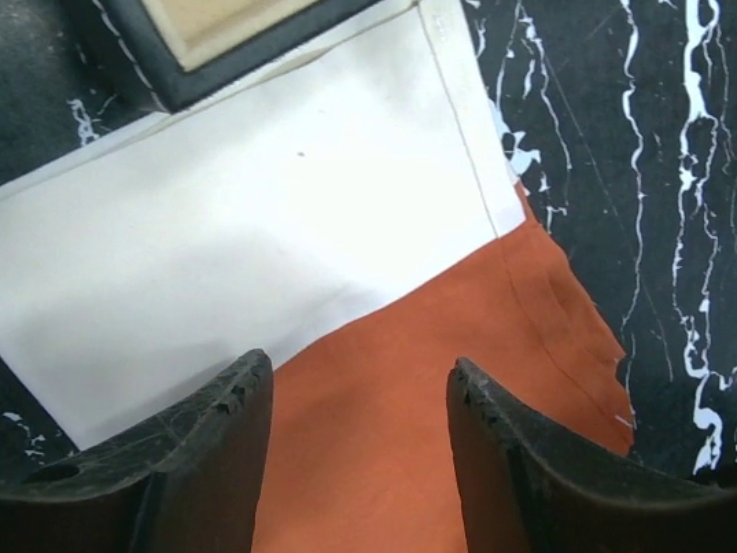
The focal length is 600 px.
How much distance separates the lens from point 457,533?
0.23 metres

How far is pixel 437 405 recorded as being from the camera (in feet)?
0.69

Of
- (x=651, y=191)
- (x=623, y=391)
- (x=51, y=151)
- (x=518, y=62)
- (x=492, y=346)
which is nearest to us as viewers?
(x=51, y=151)

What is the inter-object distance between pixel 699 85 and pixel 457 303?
13.9 cm

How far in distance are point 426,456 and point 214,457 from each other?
13.4 centimetres

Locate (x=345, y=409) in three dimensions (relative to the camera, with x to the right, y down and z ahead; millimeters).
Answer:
(-8, 43, 192)

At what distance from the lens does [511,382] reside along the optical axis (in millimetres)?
225

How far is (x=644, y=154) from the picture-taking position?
234 millimetres

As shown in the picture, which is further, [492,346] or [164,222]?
[492,346]

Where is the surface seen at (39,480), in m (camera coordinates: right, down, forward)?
(-0.040, 0.025, 0.070)

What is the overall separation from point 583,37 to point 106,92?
0.507 feet

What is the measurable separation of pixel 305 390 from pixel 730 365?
24.8 centimetres

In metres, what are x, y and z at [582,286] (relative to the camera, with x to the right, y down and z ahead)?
(0.085, 0.004, 0.237)

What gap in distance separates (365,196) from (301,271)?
0.03 meters

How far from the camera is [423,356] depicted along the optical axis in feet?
0.66

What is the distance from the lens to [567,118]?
0.21 m

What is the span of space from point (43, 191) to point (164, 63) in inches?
2.28

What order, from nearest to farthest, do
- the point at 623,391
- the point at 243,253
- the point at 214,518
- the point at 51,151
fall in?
the point at 214,518 → the point at 51,151 → the point at 243,253 → the point at 623,391

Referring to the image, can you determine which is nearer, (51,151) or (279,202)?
(51,151)

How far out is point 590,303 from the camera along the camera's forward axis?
237 mm

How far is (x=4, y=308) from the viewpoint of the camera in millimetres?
138

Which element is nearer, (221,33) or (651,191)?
(221,33)

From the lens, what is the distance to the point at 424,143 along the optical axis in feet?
0.58
